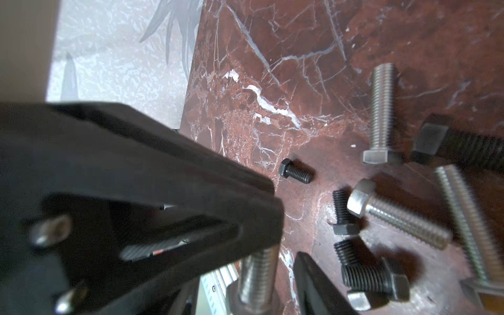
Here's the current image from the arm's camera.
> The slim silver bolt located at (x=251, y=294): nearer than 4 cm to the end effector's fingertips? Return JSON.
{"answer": true}
